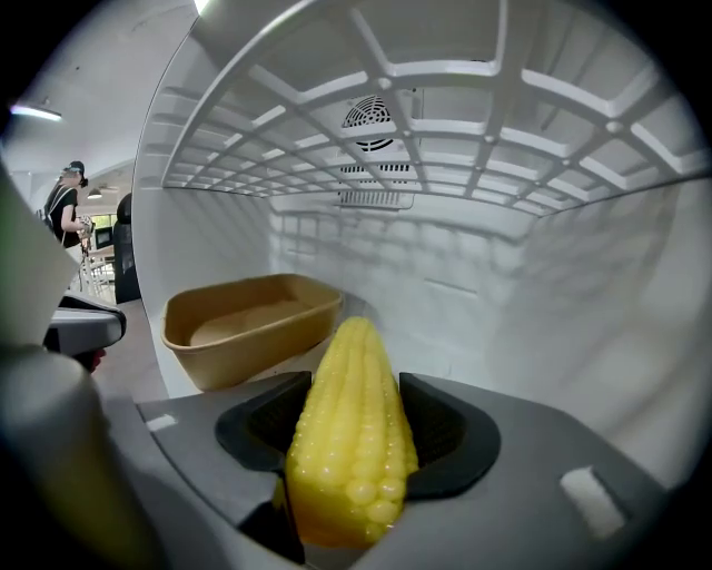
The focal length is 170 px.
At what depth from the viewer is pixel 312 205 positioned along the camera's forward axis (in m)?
0.226

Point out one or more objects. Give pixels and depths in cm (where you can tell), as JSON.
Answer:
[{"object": "fridge", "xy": [589, 279]}, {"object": "tan tray", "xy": [250, 323], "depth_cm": 17.5}, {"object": "corn", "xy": [348, 372]}]

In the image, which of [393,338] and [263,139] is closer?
[263,139]

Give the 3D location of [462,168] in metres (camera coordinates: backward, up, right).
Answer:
(-0.077, 0.068, 0.062)

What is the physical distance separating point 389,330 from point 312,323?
0.103m

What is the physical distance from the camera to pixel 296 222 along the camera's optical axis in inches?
9.61

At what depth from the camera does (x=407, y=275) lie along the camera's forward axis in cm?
18.4

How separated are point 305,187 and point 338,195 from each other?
46 millimetres

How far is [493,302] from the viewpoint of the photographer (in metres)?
0.144

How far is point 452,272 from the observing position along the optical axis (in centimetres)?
16.1

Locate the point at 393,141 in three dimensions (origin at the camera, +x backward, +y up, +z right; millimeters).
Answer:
(-150, 157, 41)

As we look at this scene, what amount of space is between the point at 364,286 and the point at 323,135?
0.545ft

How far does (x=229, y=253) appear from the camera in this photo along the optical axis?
217 mm

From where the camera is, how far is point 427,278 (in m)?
0.175

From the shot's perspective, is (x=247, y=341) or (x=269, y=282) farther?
(x=269, y=282)

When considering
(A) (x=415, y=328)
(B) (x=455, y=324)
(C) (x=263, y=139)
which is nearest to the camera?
(C) (x=263, y=139)

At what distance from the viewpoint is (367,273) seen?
0.206 m

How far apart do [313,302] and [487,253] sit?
0.207 meters
